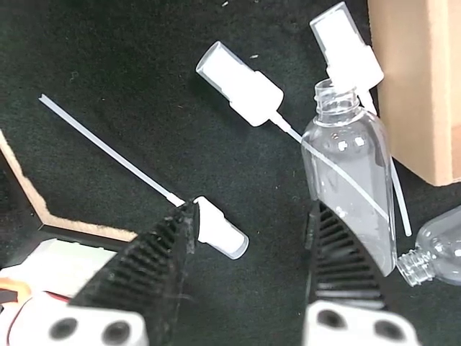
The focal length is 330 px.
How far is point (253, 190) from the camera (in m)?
0.203
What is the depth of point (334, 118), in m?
0.152
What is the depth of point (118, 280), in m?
0.091
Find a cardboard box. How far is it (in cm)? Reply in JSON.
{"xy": [415, 32], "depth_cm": 13.1}
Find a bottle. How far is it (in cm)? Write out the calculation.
Position in the image: (344, 132)
Edges: (308, 180), (390, 175)
Apparent size = √((390 − 308)² + (180 − 175)²) = 82 px
Real size ≈ 4.1 cm
Distance from the camera = focal length × real size ÷ apparent size = 330 × 4.1 ÷ 82 = 16.5 cm
